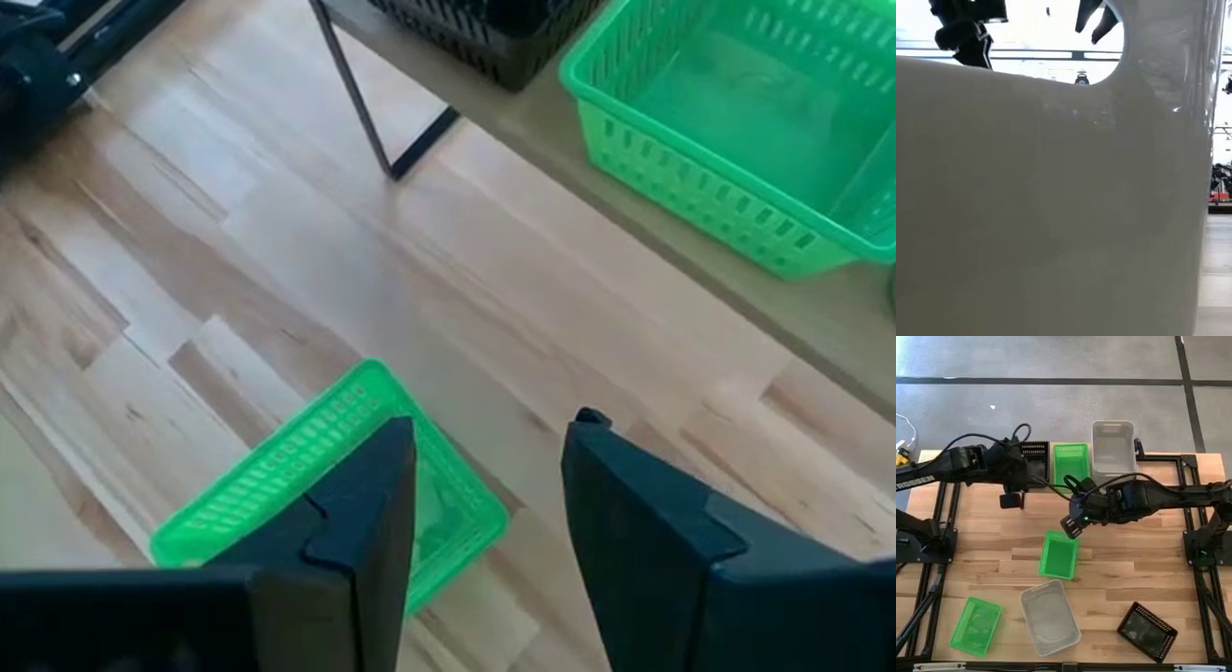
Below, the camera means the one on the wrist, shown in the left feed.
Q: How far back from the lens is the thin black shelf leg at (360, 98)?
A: 364 mm
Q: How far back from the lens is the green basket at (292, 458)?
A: 342 mm
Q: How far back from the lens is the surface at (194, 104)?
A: 449 mm
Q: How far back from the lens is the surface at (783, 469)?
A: 348 mm
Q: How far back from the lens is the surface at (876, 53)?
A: 250 mm
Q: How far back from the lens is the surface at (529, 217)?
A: 403 mm
